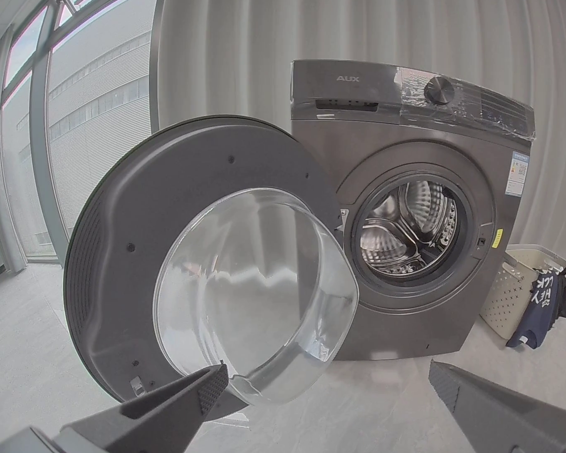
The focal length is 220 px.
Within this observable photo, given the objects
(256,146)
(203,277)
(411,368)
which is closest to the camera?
(203,277)

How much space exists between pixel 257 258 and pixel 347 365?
60.6 cm

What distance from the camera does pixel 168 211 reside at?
7.68 inches

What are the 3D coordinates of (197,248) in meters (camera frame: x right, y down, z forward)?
(-0.087, 0.020, 0.218)

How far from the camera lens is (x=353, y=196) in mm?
455

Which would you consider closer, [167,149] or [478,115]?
[167,149]

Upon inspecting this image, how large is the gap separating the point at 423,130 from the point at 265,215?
368 mm

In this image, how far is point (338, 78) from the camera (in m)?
0.371

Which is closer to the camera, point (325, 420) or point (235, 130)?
point (235, 130)

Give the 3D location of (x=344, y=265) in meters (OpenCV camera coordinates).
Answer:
(0.092, 0.058, 0.316)

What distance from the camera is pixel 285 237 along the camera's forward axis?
0.927 feet

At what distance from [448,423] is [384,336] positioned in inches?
13.43

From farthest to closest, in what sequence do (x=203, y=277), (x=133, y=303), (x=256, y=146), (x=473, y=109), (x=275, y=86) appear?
(x=275, y=86)
(x=473, y=109)
(x=256, y=146)
(x=203, y=277)
(x=133, y=303)

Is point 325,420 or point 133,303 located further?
point 325,420

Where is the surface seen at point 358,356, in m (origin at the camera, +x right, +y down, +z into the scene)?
(0.240, 0.432, 0.610)

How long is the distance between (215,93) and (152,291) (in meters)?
0.962

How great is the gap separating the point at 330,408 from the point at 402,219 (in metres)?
0.679

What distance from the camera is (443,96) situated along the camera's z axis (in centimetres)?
32.8

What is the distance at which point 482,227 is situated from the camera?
406 millimetres

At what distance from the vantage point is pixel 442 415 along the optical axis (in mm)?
367

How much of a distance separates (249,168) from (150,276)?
0.153 m

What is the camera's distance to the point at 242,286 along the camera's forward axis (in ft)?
0.843

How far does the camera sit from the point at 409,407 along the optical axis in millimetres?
426
